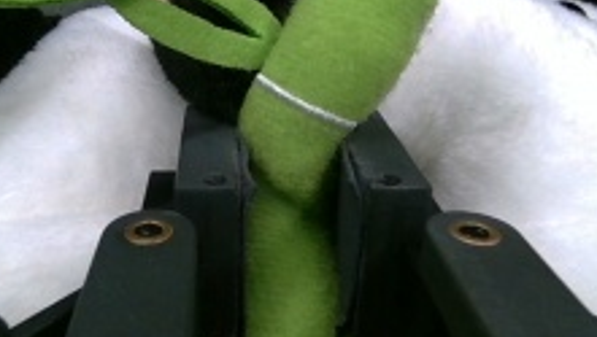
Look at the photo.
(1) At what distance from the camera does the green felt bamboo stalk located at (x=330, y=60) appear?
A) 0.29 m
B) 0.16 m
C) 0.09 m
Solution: C)
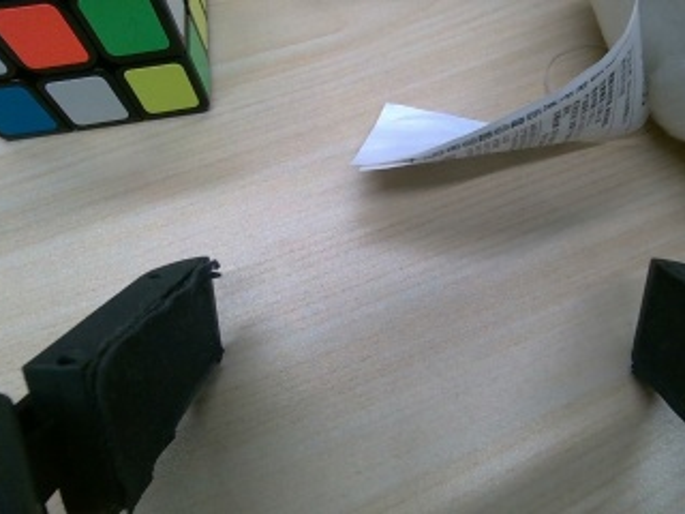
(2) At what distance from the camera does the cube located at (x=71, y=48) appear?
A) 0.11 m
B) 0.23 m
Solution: A)
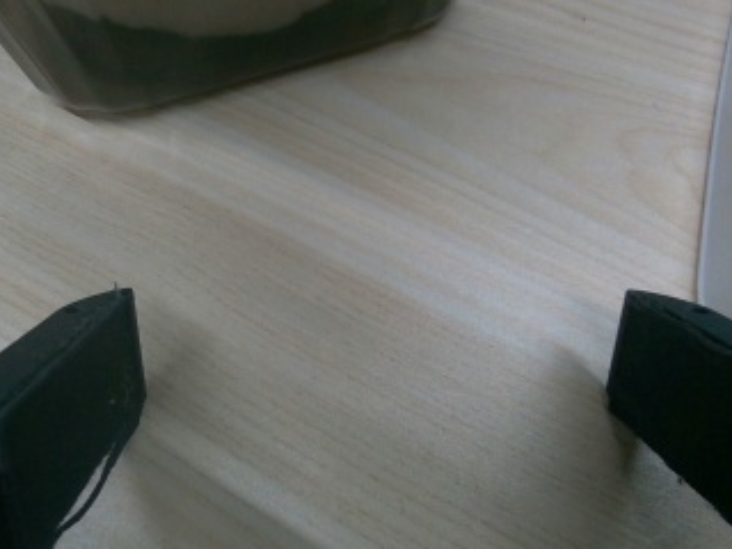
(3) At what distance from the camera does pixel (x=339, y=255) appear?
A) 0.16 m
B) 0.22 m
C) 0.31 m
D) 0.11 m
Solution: D)
